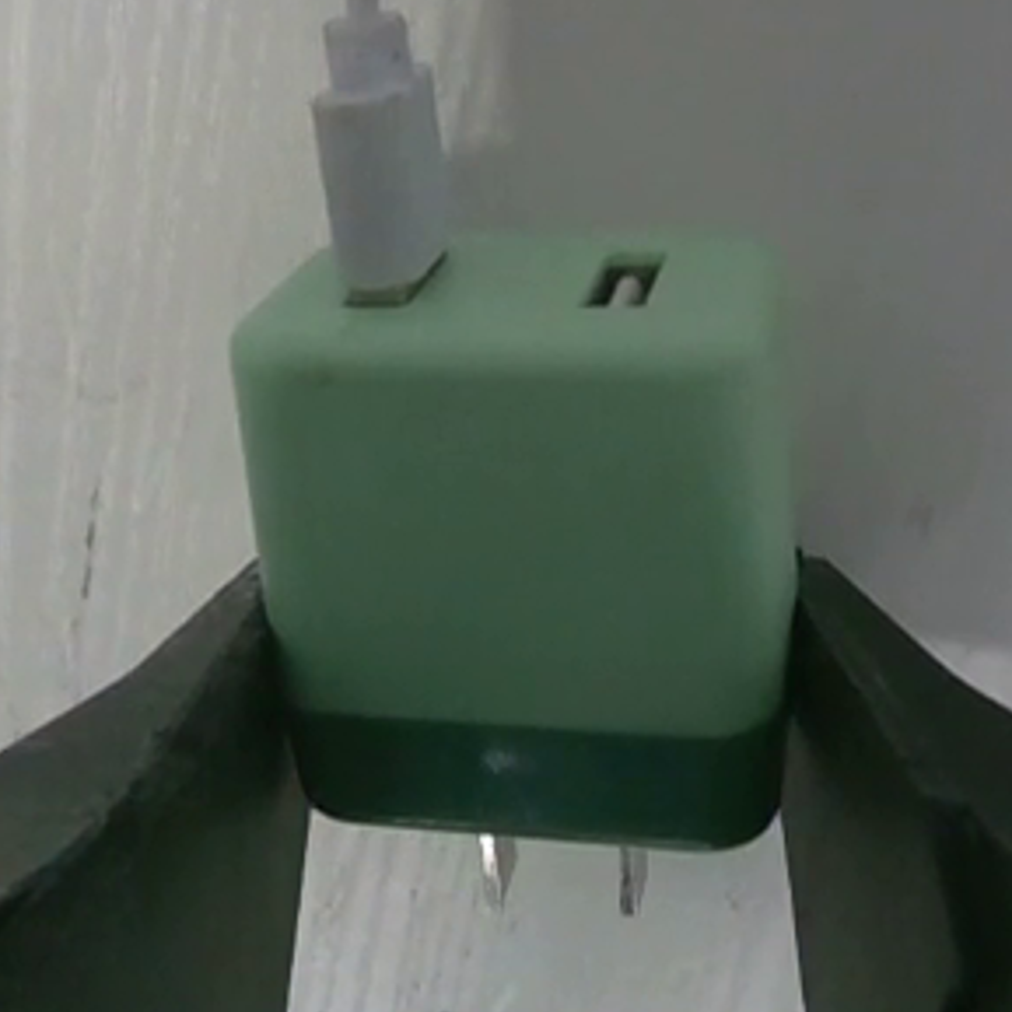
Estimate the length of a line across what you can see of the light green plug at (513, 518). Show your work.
True size ~ 4.9 cm
Endpoints: (513, 236), (513, 831)
Apparent size = 831 - 236 = 595 px
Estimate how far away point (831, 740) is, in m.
0.11
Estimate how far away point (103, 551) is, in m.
0.17
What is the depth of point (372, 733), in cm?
12.2
